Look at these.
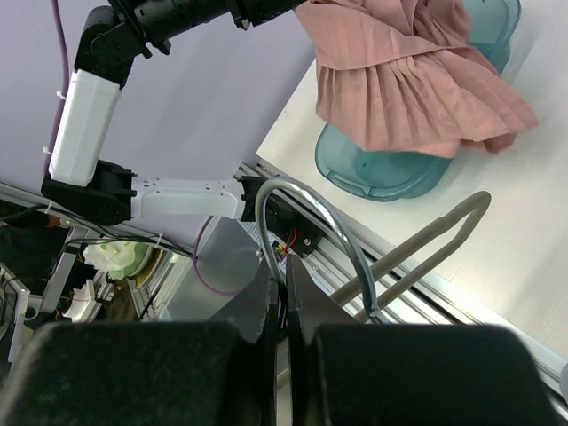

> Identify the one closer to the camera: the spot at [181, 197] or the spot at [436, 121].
spot at [436, 121]
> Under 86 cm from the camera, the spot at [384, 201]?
yes
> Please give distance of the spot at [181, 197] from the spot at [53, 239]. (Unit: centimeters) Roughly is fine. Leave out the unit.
85
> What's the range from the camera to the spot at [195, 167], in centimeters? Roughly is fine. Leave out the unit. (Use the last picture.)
93
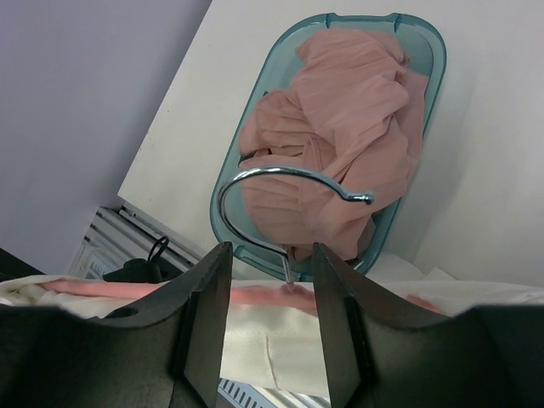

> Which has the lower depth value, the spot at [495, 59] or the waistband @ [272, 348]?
waistband @ [272, 348]
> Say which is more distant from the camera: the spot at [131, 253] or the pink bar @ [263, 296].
spot at [131, 253]
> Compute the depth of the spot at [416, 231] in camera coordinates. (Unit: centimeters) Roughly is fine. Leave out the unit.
43
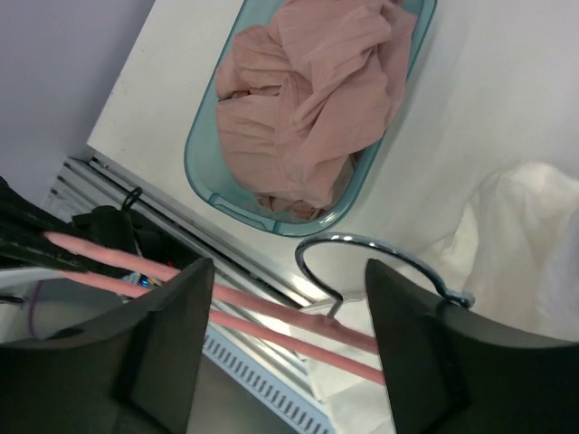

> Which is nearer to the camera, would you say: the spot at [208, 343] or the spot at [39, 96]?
spot at [208, 343]
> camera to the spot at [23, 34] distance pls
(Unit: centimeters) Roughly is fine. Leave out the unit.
56
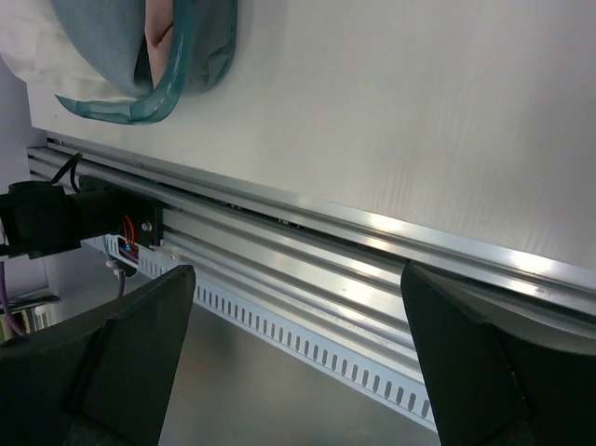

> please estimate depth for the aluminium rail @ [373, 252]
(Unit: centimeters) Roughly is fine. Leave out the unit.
32
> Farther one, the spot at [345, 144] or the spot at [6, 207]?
spot at [6, 207]
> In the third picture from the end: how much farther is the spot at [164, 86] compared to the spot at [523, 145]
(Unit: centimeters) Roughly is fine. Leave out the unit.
34
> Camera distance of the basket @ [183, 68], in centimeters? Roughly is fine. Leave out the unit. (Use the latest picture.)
28
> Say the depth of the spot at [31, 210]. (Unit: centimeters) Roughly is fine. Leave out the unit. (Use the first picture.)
75
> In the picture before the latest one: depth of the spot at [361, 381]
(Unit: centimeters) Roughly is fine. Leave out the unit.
43
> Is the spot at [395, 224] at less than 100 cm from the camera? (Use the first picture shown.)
yes
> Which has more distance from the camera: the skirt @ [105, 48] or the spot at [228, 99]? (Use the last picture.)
spot at [228, 99]
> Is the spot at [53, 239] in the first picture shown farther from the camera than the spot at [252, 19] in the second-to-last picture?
yes
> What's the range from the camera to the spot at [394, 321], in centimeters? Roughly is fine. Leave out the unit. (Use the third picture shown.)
11
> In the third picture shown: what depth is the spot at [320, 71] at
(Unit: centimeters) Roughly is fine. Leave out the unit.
32
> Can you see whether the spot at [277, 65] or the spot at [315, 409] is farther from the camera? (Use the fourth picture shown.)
spot at [315, 409]
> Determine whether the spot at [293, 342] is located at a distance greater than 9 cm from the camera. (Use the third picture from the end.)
yes
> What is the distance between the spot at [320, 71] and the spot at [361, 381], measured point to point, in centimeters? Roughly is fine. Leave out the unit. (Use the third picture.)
35
